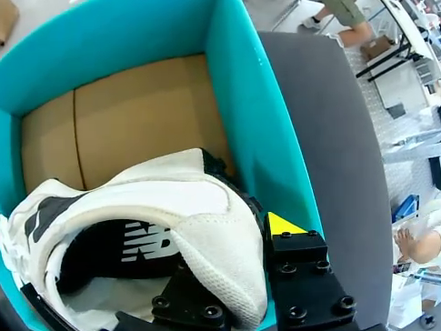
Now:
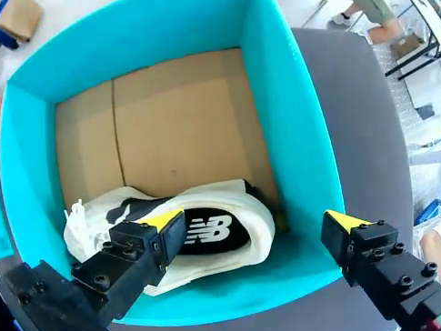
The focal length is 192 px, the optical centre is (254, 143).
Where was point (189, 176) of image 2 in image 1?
hidden
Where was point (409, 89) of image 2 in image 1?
[379, 90]
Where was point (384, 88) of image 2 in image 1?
[355, 90]
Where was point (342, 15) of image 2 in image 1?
[312, 18]
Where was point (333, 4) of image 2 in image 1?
[304, 7]
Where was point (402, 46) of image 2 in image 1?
[373, 48]
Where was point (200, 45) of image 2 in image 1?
[164, 51]
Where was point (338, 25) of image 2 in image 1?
[308, 29]
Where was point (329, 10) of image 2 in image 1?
[300, 14]
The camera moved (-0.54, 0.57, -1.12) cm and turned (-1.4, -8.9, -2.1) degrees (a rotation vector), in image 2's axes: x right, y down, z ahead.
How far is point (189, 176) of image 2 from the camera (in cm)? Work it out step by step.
In image 1: hidden, so can't triangulate
Depth by eye ≈ 23.7 cm
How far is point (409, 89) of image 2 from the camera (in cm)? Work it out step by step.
In image 1: (379, 90)
Lens distortion: too large to triangulate
Depth by eye ≈ 139.2 cm
